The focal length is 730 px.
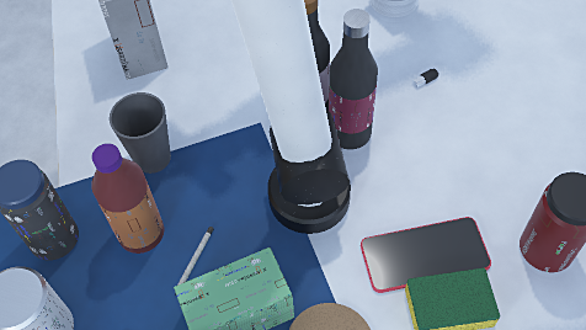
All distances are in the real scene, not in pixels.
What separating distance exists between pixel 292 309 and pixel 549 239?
0.30 metres

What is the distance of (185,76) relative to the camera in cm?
107.0

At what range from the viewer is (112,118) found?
91.4cm

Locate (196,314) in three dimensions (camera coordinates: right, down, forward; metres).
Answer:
(-0.106, 0.163, 0.807)

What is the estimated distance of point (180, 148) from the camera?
1005 millimetres

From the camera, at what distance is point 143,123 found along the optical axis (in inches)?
38.30

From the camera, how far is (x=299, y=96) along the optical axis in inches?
28.08

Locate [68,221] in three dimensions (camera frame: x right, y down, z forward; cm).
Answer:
(-27.5, 6.8, 89.5)

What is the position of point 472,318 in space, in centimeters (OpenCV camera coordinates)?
(20.2, 17.2, 83.8)

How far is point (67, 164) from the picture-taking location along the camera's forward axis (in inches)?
39.30

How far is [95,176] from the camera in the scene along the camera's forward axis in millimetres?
809

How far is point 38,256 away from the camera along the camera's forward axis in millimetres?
915

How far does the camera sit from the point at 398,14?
110.6 centimetres
